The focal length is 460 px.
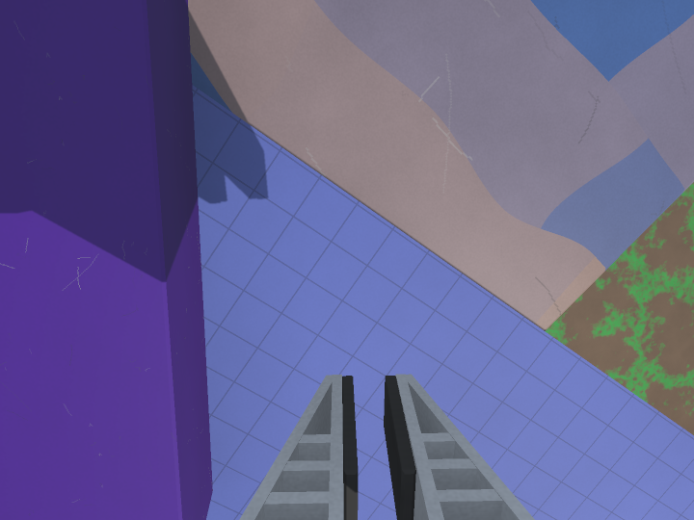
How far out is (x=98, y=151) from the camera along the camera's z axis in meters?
0.10

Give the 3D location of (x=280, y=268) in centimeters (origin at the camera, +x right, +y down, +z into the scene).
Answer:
(-2.3, 0.3, 15.9)

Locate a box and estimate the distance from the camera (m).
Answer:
[100, 265], 0.108 m

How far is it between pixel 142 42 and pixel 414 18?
88 millimetres

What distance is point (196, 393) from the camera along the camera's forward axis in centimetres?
14.5

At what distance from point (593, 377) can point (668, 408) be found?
3.238 feet

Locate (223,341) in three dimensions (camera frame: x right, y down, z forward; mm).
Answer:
(-44, 29, 163)

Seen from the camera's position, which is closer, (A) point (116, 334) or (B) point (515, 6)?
(A) point (116, 334)

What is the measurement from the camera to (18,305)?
0.11 meters

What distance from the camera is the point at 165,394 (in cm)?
11.7

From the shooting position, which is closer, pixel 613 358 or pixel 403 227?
pixel 403 227

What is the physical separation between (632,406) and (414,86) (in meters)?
0.16

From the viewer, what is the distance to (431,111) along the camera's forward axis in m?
0.15

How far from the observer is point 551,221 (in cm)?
16.9

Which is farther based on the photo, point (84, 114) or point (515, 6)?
point (515, 6)

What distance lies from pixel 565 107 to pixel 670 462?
0.529ft

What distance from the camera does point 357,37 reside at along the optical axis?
14.7 centimetres

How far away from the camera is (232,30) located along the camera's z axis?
142 mm
